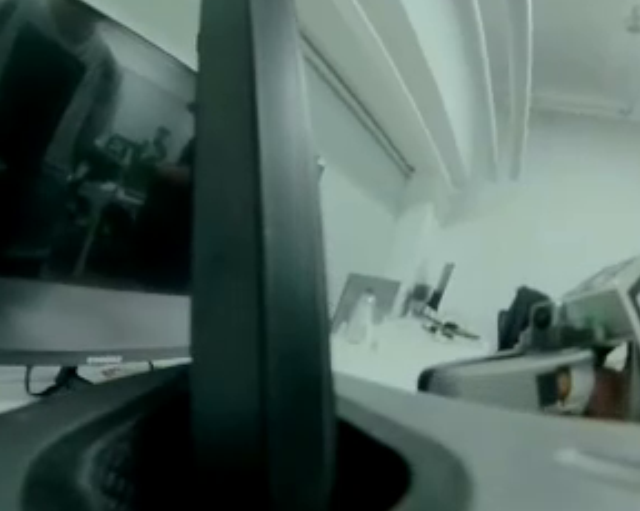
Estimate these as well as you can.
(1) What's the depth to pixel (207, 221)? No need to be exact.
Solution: Somewhere near 7 centimeters.
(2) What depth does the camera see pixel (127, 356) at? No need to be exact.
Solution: I'd say 34 centimeters.
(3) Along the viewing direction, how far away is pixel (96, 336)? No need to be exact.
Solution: Roughly 30 centimeters.
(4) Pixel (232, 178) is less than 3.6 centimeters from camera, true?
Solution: No.
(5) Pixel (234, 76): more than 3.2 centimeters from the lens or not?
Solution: Yes.
